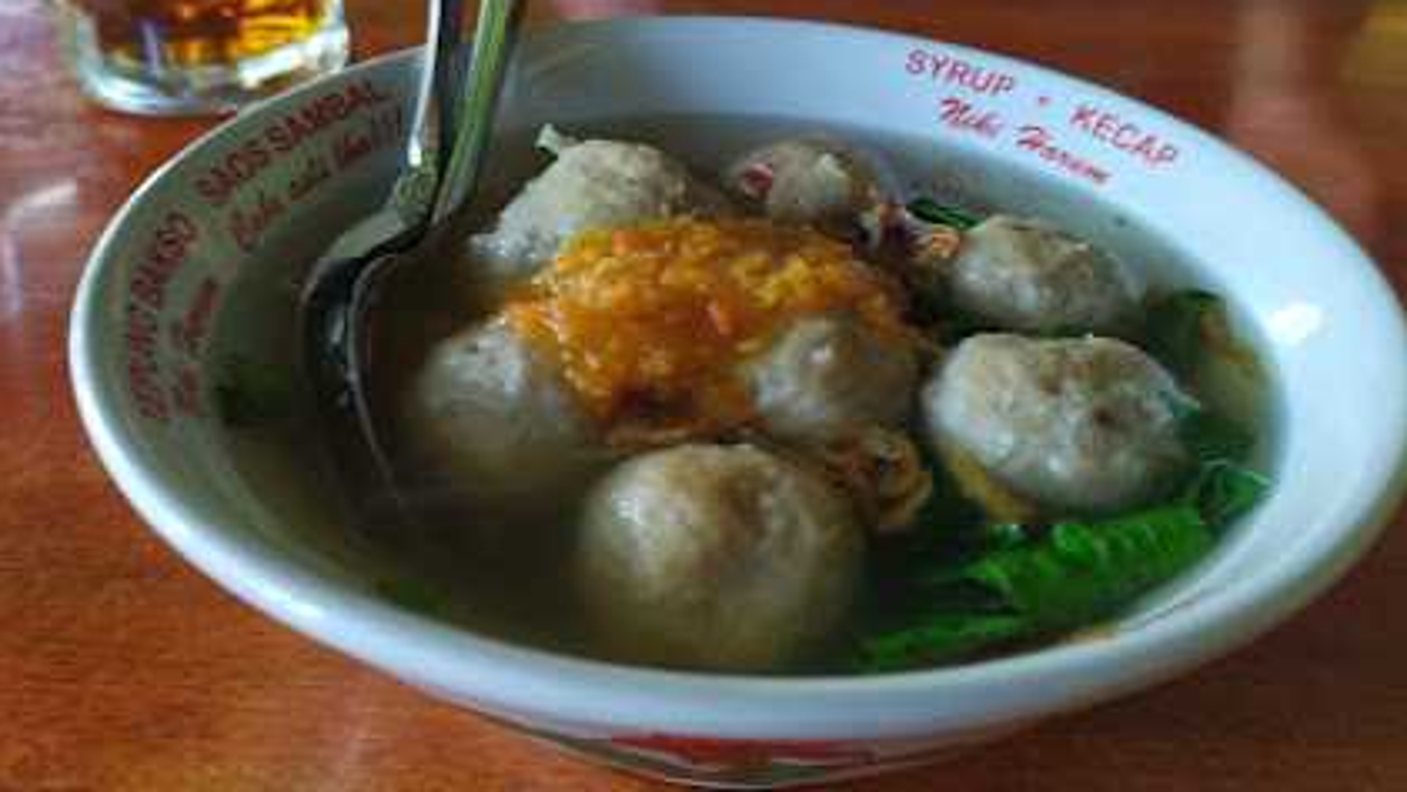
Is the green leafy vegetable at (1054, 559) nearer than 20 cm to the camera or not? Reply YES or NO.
NO.
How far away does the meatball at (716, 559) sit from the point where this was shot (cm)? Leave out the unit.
32.3
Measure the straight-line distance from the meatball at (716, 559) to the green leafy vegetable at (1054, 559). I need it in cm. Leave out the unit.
5.1
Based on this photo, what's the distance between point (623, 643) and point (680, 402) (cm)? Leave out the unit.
5.1
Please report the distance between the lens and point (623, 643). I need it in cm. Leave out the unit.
32.3
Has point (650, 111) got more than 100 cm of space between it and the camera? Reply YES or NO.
NO.
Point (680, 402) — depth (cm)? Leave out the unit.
36.3
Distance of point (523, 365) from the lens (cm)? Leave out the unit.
35.9
